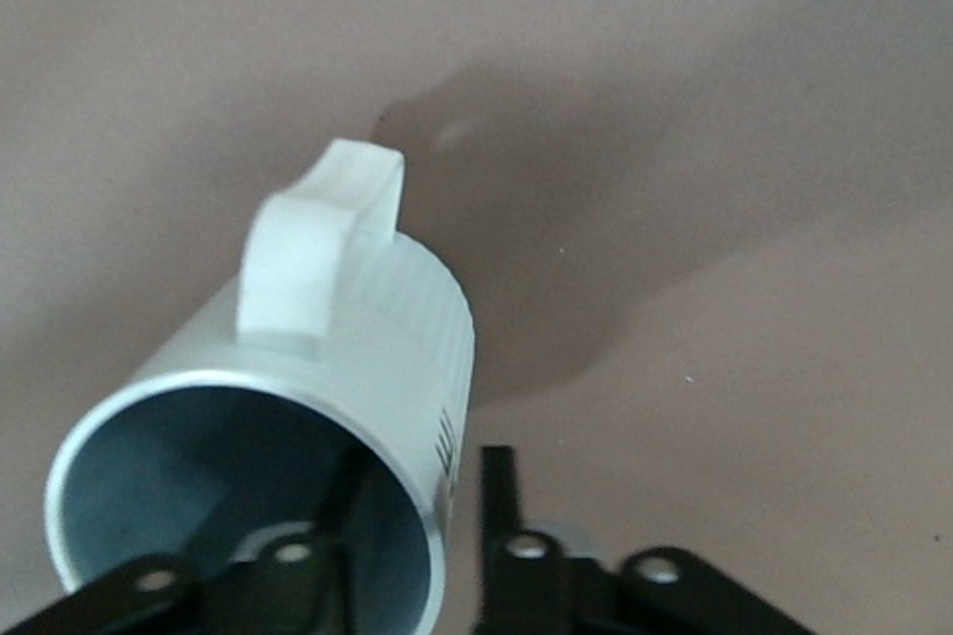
how far do my fingers have to go to hit the small handle seen at 315,244, each way
In millimetres, please. Answer: left: 20 millimeters / up: 55 millimeters / back: 17 millimeters
